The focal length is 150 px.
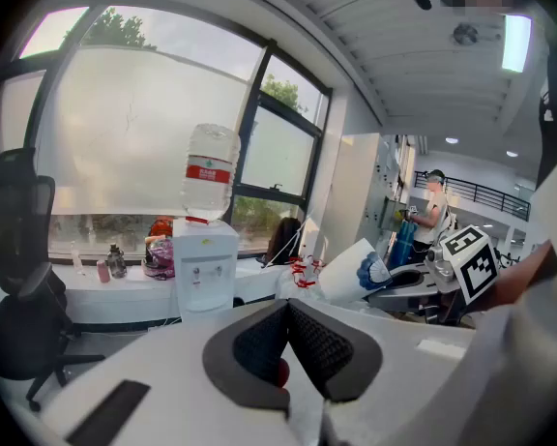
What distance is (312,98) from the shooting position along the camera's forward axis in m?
1.533

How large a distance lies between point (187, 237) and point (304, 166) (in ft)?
4.743

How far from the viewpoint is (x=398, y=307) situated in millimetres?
151

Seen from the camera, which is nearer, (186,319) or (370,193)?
(186,319)

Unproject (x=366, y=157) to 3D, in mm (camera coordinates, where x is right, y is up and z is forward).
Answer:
(832, 632, 1178)

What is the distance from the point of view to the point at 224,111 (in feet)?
3.378

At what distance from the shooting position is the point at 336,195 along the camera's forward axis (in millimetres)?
1438

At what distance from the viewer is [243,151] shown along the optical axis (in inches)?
45.14

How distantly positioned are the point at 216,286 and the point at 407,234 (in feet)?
10.552

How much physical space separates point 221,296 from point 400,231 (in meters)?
3.195

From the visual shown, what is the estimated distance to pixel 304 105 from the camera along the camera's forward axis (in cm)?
149.1

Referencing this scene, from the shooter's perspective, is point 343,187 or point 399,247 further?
point 399,247

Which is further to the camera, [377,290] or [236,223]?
[236,223]

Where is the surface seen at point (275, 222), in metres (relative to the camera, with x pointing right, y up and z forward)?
(-0.040, 0.011, 1.703)

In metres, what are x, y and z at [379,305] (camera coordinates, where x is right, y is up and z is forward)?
(0.149, -0.123, 0.171)

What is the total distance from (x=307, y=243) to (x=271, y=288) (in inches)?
24.68

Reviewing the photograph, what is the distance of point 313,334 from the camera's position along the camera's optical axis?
0.220ft

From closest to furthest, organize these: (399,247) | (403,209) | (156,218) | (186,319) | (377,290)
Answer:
(377,290) → (186,319) → (156,218) → (403,209) → (399,247)

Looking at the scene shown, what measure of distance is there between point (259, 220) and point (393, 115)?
2931 mm

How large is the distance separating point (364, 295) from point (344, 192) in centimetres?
137.1

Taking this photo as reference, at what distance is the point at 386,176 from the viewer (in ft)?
4.469

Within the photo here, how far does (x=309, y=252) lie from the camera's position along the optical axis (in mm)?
1600

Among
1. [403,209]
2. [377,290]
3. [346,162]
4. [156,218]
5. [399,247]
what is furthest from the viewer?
[399,247]
